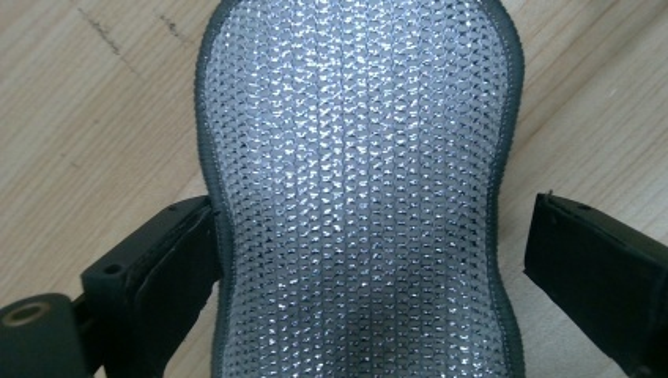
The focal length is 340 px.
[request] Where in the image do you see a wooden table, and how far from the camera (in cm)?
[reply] (96, 118), 12.7 cm
